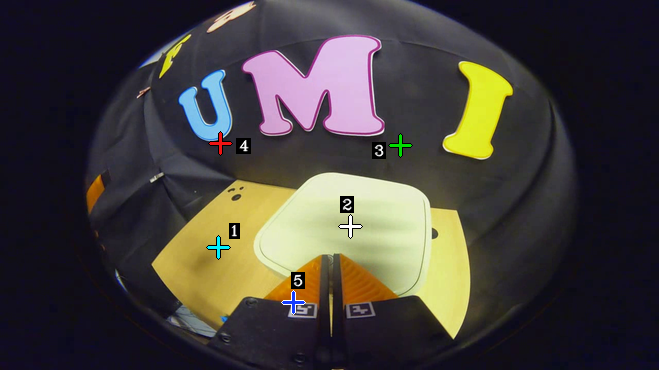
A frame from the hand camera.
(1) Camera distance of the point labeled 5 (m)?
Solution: 0.066 m
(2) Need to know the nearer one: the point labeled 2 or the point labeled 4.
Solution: The point labeled 2
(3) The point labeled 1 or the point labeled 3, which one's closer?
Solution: The point labeled 3
